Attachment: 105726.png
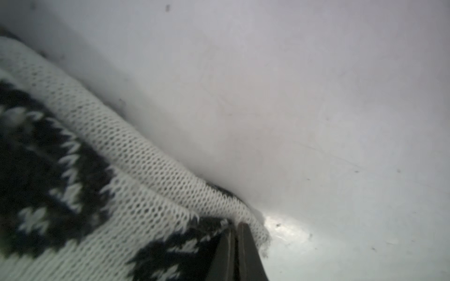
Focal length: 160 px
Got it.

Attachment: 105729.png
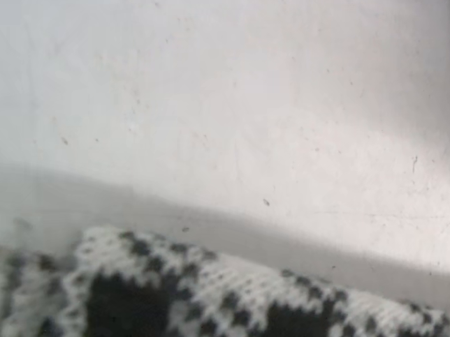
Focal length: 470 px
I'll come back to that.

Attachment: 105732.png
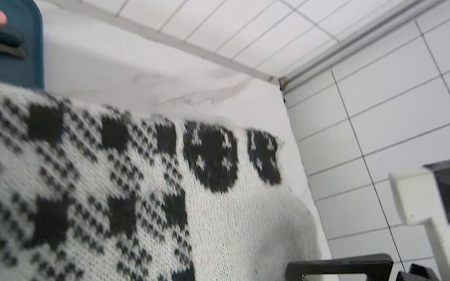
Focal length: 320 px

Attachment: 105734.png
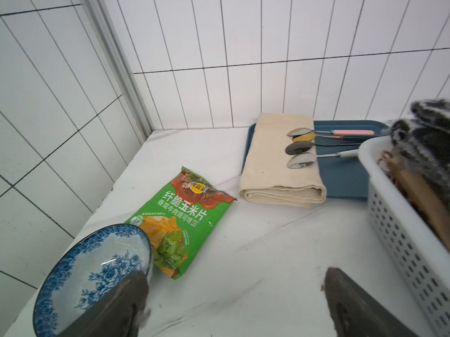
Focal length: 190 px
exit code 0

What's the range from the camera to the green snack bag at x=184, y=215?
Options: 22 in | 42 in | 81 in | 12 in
12 in
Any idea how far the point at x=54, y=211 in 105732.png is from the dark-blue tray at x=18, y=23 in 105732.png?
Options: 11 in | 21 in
11 in
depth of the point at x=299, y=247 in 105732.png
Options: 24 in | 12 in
12 in
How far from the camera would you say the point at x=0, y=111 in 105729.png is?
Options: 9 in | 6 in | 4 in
6 in
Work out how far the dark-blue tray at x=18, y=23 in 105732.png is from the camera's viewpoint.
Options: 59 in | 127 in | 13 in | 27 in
13 in
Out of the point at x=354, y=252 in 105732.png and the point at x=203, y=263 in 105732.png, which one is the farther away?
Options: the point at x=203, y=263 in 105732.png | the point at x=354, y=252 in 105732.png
the point at x=354, y=252 in 105732.png
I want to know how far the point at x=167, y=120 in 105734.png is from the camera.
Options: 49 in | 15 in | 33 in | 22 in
22 in
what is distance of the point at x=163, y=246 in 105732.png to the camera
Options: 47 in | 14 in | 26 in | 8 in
8 in
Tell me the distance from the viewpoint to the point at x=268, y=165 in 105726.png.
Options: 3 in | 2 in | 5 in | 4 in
4 in
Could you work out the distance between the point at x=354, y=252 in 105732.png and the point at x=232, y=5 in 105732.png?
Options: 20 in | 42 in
20 in
